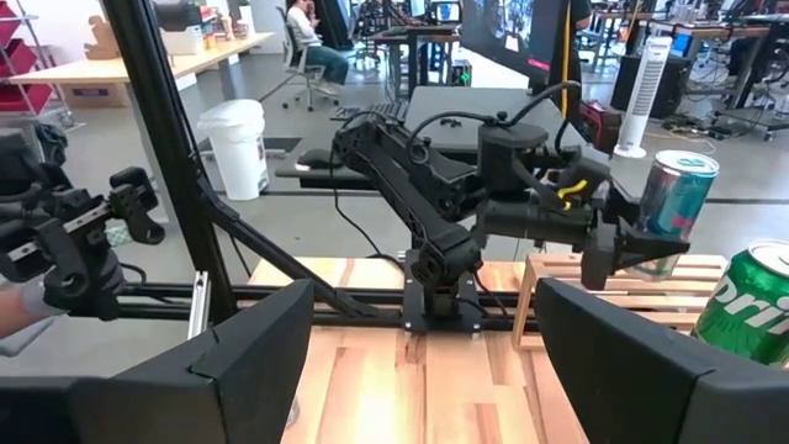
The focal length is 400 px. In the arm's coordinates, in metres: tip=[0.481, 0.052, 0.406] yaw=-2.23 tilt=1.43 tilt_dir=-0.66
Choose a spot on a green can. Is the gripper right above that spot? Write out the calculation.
Green can: at (744, 320)
Where the gripper would land: below the image
Error right in the image: about 0.276 m
Error up in the image: about 0.158 m
Image right, in the arm's axes = (cos(yaw), sin(yaw)) = (cos(-2.23), sin(-2.23)) = (-0.612, -0.790)
Image up, in the arm's axes = (-sin(yaw), cos(yaw)) = (0.790, -0.612)
Move = error right * image right + error up * image up = 0.276 * (-0.612, -0.790) + 0.158 * (0.790, -0.612) = (-0.044, -0.315) m
Goal = tip + move = (0.481, 0.052) + (-0.044, -0.315) = (0.437, -0.263) m
Length of the move = sqrt((-0.044)^2 + (-0.315)^2) = 0.318 m
Lined up (within 0.02 m)? 0.318 >= 0.02, so no
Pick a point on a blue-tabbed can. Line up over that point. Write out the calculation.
Blue-tabbed can: at (683, 173)
Where the gripper would land: below the image
Error right in the image: about 0.268 m
Error up in the image: about 0.267 m
Image right, in the arm's axes = (cos(yaw), sin(yaw)) = (cos(-2.23), sin(-2.23)) = (-0.612, -0.790)
Image up, in the arm's axes = (-sin(yaw), cos(yaw)) = (0.790, -0.612)
Move = error right * image right + error up * image up = 0.268 * (-0.612, -0.790) + 0.267 * (0.790, -0.612) = (0.047, -0.375) m
Goal = tip + move = (0.481, 0.052) + (0.047, -0.375) = (0.528, -0.323) m
Length of the move = sqrt(0.047^2 + (-0.375)^2) = 0.378 m
Lined up already (within 0.02 m)? 0.378 >= 0.02, so no
